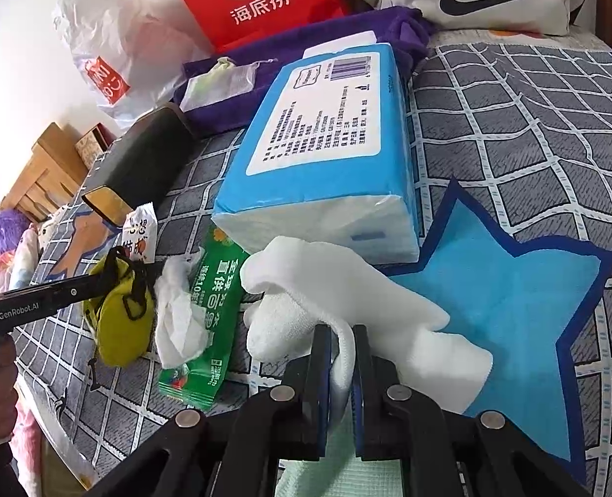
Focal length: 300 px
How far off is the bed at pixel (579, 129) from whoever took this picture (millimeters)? 139 mm
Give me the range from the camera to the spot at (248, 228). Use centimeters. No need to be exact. 14 cm
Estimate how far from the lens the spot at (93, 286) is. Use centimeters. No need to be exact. 19 cm
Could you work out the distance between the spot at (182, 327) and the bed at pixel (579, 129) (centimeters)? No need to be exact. 29 cm
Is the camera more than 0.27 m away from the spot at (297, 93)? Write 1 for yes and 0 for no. 0
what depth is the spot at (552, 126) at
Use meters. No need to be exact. 0.15 m
